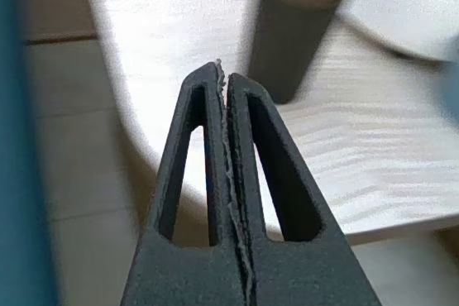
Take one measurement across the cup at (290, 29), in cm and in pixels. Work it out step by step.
Physical span ≈ 5.9 cm
Endpoints: (254, 14), (321, 42)
Apparent span = sqrt((321 - 254)^2 + (42 - 14)^2) = 73 px
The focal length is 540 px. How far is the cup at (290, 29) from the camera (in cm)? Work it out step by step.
Distance from the camera = focal length * physical span / apparent span = 540 * 5.9 / 73 = 43.6 cm
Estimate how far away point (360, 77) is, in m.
0.542
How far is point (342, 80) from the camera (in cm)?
53.5
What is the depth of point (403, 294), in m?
1.210
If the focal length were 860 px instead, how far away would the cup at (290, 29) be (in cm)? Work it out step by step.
Distance from the camera = focal length * physical span / apparent span = 860 * 5.9 / 73 = 69.5 cm
